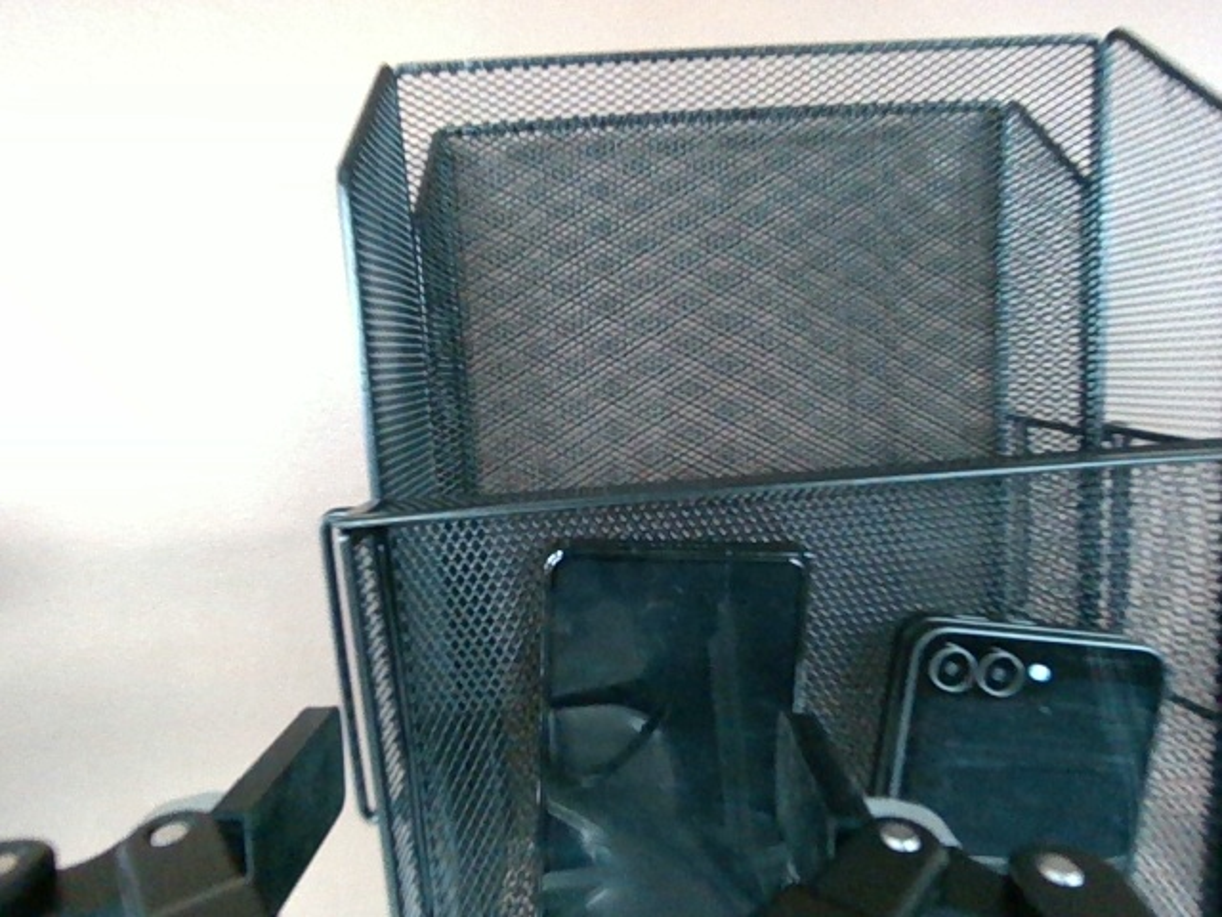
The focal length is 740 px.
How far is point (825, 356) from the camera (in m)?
0.325
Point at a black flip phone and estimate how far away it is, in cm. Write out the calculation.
Position in the image: (1016, 725)
Edge pixels: (883, 724), (1149, 764)
Apparent span = sqrt((1149 - 883)^2 + (764 - 724)^2) = 269 px
Real span ≈ 7.5 cm
Distance = focal length * real span / apparent span = 740 * 7.5 / 269 = 20.6 cm
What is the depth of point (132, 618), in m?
0.329
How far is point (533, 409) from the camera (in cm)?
32.3
